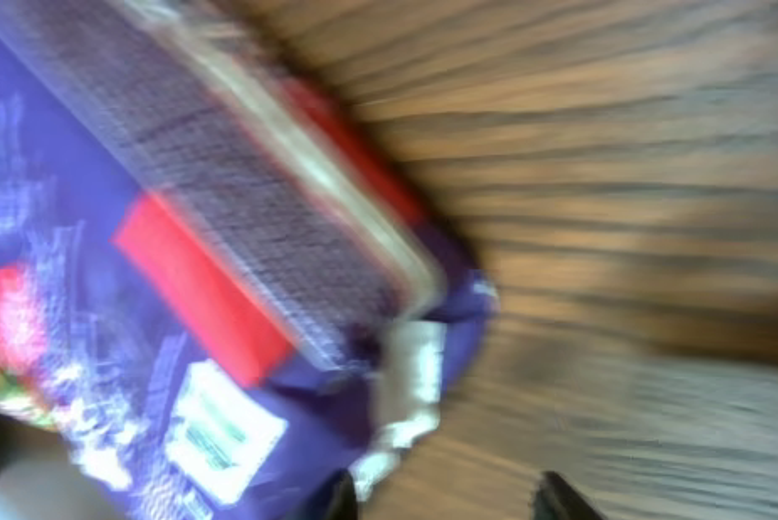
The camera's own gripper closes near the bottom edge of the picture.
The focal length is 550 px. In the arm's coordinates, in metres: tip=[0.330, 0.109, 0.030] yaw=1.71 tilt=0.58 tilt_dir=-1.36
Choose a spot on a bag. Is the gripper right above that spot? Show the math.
Bag: pixel (239, 303)
Spot straight below the gripper: (543, 381)
Offset right in the image ≈ -0.036 m
Offset up in the image ≈ 0.031 m
Image right, in the arm's axes = (cos(yaw), sin(yaw)) = (cos(1.71), sin(1.71)) = (-0.139, 0.990)
Image up, in the arm's axes = (-sin(yaw), cos(yaw)) = (-0.990, -0.139)
Move = offset right × image right + offset up × image up = -0.036 × (-0.139, 0.990) + 0.031 × (-0.990, -0.139) = (-0.026, -0.040) m
Target = tip + move = (0.330, 0.109) + (-0.026, -0.040) = (0.304, 0.069) m
Length of the move = √((-0.026)² + (-0.040)²) = 0.048 m
Lined up (within 0.02 m)? 0.048 ≥ 0.02, so no
